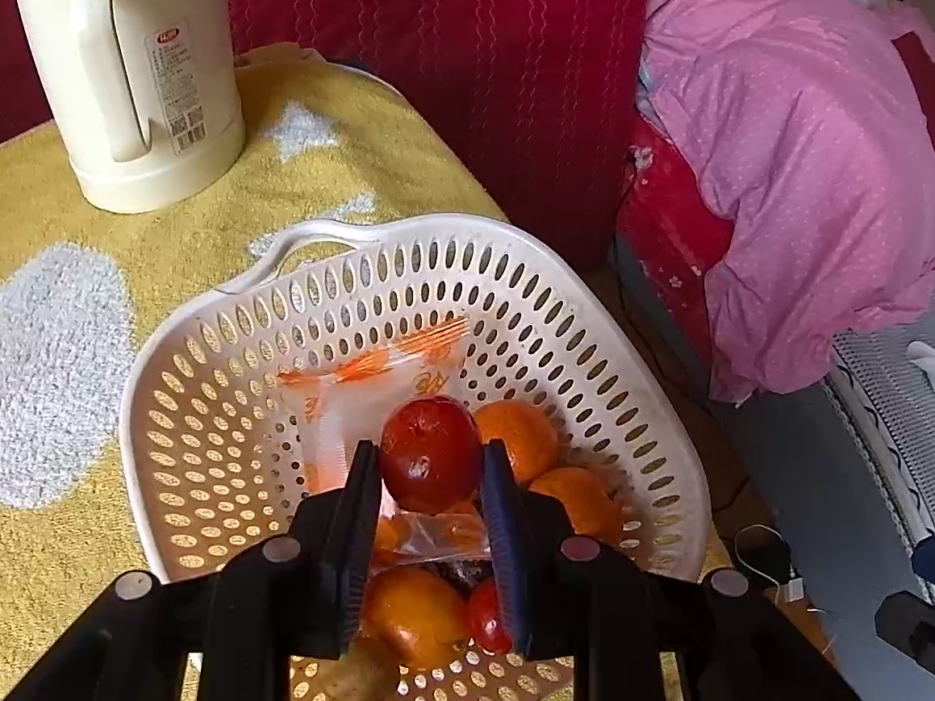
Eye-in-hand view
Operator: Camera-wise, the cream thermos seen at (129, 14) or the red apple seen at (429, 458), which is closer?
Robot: the red apple
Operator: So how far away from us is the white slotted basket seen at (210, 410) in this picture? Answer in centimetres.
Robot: approx. 17.3 cm
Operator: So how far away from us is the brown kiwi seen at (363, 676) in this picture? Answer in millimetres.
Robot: approx. 123 mm
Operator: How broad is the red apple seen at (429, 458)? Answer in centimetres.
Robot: approx. 2.4 cm
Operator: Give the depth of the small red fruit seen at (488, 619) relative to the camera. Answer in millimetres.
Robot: approx. 136 mm
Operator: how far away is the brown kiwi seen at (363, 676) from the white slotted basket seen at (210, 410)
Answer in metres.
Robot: approx. 0.110 m
